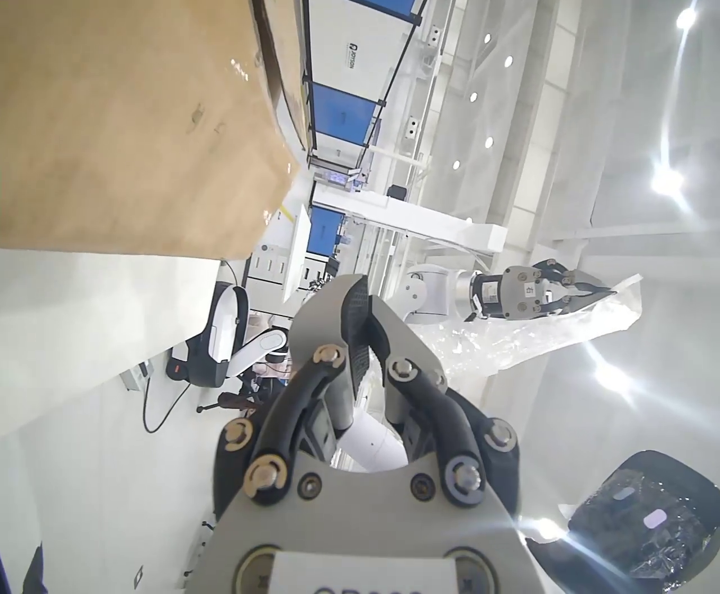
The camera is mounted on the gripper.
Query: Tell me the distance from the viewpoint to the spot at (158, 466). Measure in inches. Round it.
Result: around 68 inches
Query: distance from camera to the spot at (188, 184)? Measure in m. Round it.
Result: around 0.13 meters
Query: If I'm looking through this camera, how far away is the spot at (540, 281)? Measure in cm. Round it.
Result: around 34 centimeters
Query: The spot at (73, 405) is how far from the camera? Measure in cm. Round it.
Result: around 97 centimeters
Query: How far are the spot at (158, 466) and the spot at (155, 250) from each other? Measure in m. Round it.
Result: around 2.40 meters
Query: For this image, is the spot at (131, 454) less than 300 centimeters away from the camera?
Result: yes
